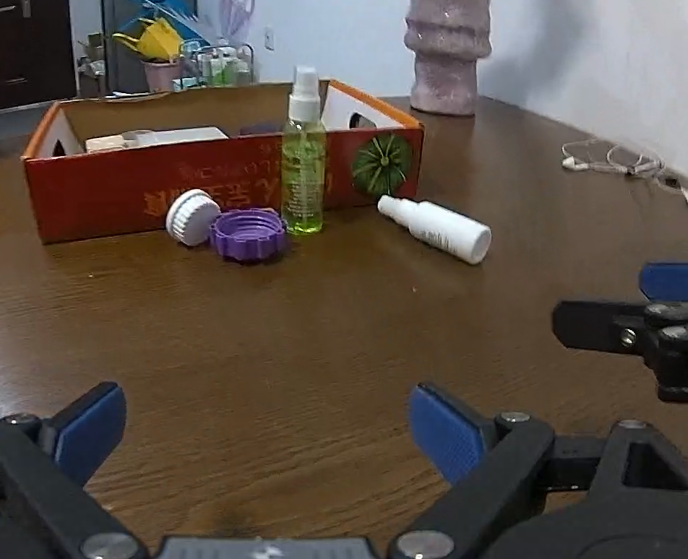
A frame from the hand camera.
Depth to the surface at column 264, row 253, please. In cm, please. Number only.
37.0
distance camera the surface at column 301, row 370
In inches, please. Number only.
11.1
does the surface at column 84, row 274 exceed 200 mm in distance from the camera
yes
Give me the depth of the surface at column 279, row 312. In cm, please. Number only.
32.7
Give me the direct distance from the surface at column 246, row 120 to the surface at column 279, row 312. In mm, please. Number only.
363
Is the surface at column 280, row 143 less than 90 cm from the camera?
yes
